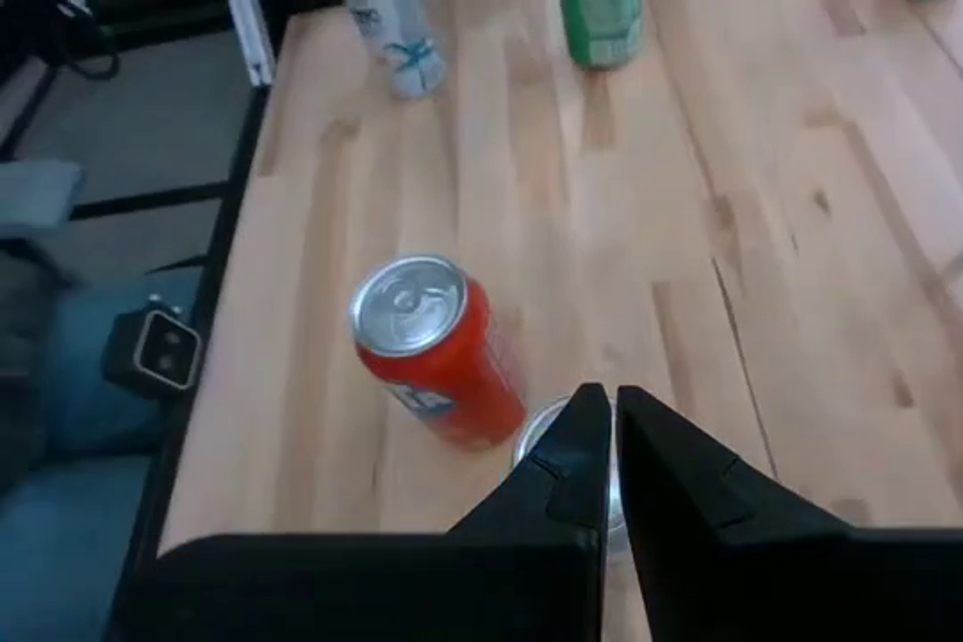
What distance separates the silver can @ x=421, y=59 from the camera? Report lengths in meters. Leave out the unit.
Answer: 0.493
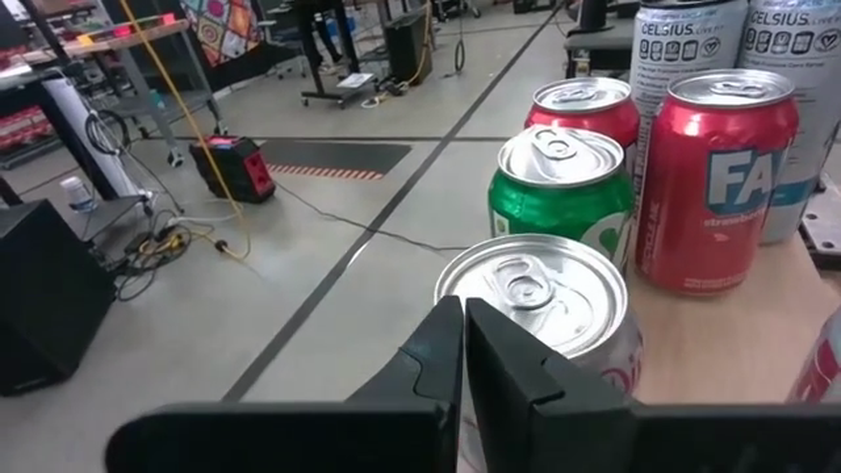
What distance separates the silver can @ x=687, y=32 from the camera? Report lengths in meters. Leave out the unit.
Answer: 0.233
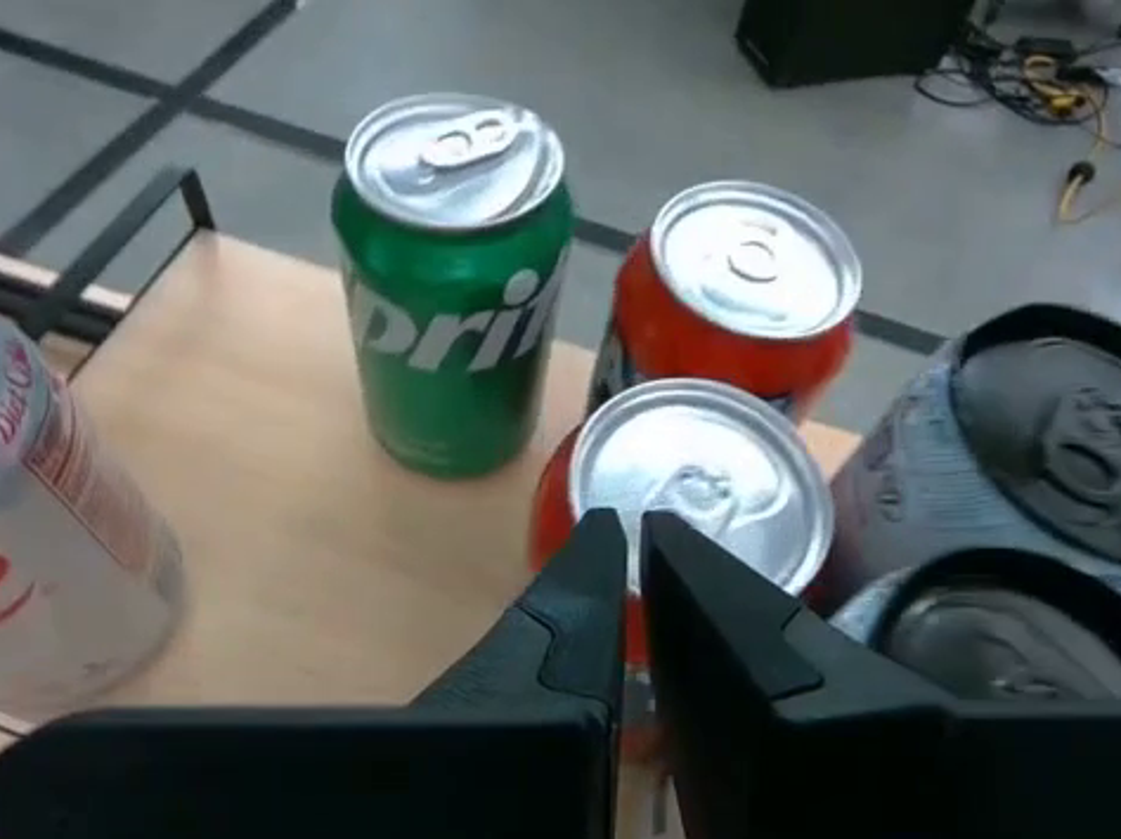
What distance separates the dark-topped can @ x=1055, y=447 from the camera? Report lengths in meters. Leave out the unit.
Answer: 0.128
